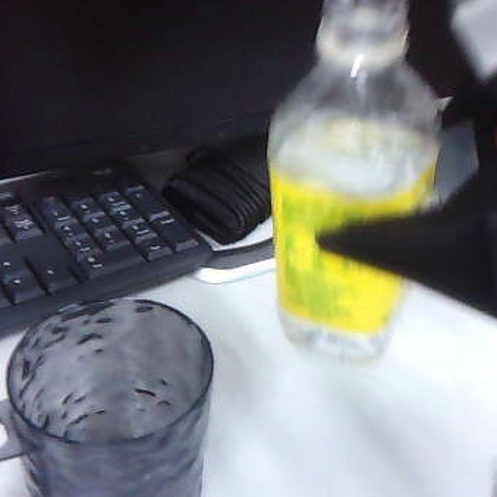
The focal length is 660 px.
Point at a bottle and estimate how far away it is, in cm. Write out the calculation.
Pixel: (355, 132)
Edges: (269, 150), (431, 178)
Apparent size = sqrt((431 - 269)^2 + (178 - 150)^2) = 164 px
Actual size: about 6.4 cm
Depth = focal length * actual size / apparent size = 660 * 6.4 / 164 = 25.8 cm
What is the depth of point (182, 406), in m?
0.310
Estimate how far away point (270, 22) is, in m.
0.413
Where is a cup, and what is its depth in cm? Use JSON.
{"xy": [101, 415], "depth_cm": 32.8}
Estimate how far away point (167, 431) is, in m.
0.240
